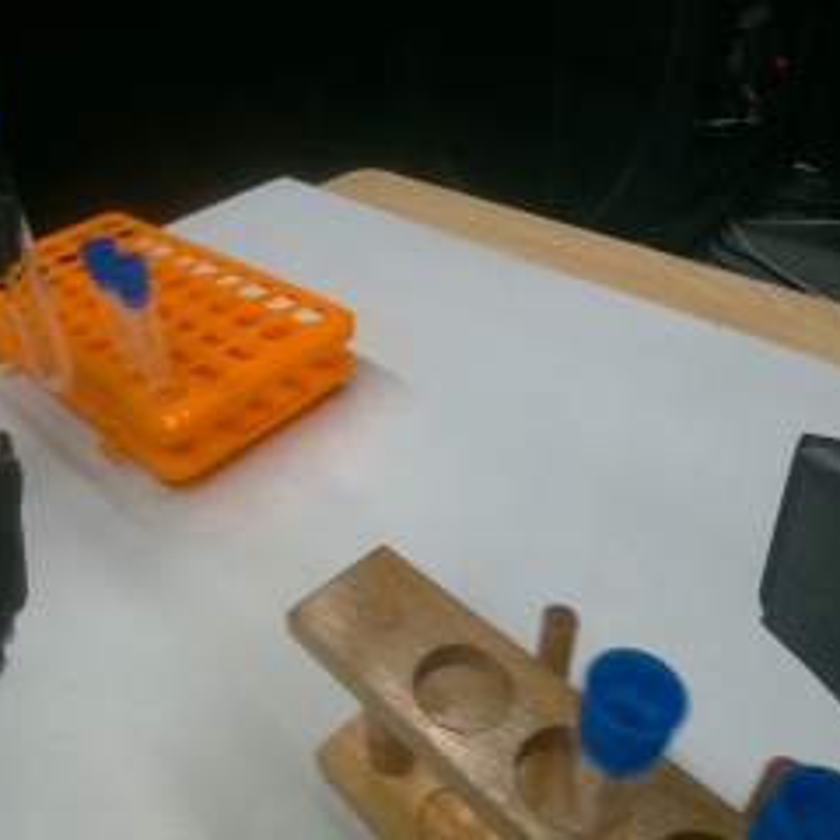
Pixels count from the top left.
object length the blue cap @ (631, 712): 2 centimetres
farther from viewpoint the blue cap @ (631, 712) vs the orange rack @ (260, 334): the orange rack
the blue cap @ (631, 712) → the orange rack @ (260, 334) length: 28 centimetres
